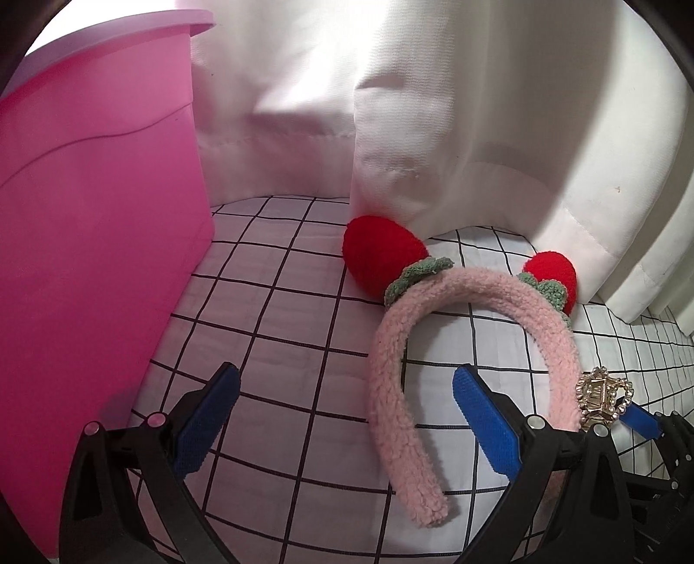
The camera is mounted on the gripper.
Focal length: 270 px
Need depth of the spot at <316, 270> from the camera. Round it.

0.19m.

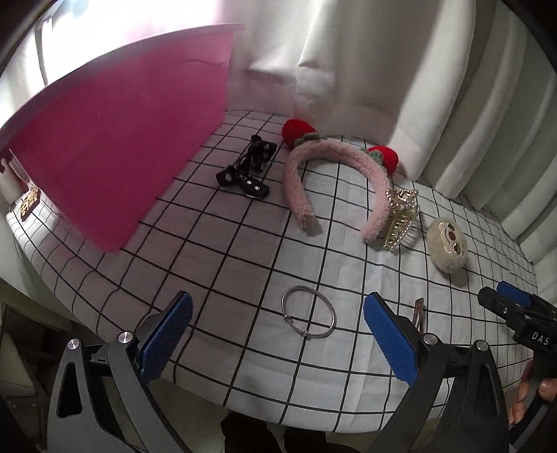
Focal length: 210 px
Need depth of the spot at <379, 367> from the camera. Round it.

0.16m.

